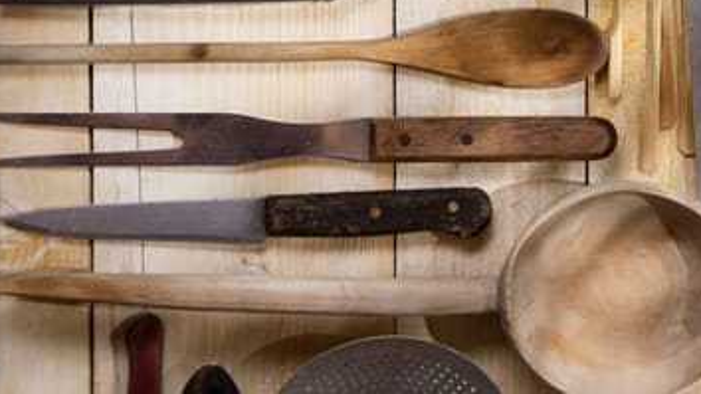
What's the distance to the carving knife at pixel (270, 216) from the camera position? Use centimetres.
84.1
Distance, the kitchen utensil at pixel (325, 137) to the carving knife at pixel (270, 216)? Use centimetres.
4.4
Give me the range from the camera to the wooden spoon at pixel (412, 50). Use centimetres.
84.6
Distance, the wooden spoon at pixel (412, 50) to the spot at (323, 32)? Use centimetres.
4.3
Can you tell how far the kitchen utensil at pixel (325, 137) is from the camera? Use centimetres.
84.2
